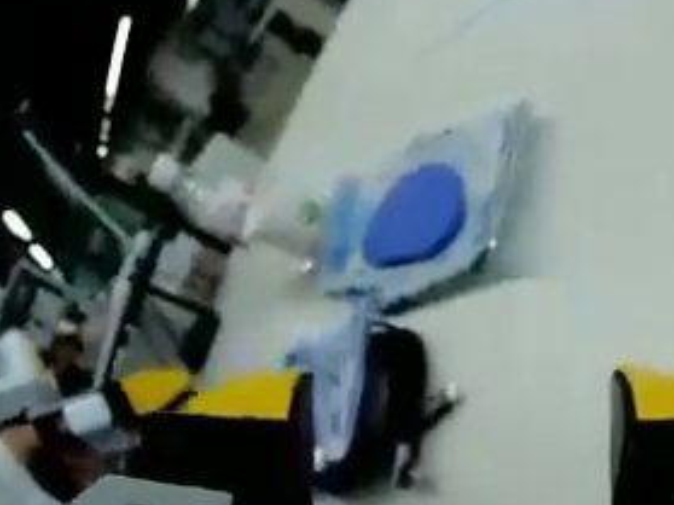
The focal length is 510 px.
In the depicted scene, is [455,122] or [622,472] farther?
[455,122]

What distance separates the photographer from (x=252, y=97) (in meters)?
4.435

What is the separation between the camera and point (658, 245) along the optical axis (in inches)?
6.97

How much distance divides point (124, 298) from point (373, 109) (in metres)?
0.470

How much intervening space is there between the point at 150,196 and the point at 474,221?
72.6 cm

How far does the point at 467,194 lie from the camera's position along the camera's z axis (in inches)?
11.77

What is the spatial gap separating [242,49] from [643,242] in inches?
181.48

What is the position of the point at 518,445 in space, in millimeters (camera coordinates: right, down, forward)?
(74, 88, 204)

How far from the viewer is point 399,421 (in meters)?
0.258

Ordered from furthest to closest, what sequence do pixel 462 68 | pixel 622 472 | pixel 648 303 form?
pixel 462 68
pixel 648 303
pixel 622 472

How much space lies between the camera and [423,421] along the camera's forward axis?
0.259 metres

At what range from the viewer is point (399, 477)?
239 millimetres

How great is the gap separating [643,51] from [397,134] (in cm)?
26.3

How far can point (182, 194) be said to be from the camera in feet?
1.500

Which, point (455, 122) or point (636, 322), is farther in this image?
point (455, 122)

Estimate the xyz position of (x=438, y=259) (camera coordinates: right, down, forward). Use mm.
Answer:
(60, 5, 300)

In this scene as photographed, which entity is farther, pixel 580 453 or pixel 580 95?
pixel 580 95

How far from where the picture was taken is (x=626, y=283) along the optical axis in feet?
0.609

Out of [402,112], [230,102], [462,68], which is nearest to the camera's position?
[462,68]

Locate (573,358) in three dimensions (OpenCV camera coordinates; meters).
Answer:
(0.096, 0.048, 0.196)

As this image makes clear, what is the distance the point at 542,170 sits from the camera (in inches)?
10.29

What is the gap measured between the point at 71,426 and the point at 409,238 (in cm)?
27.8

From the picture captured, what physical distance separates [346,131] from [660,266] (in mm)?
464
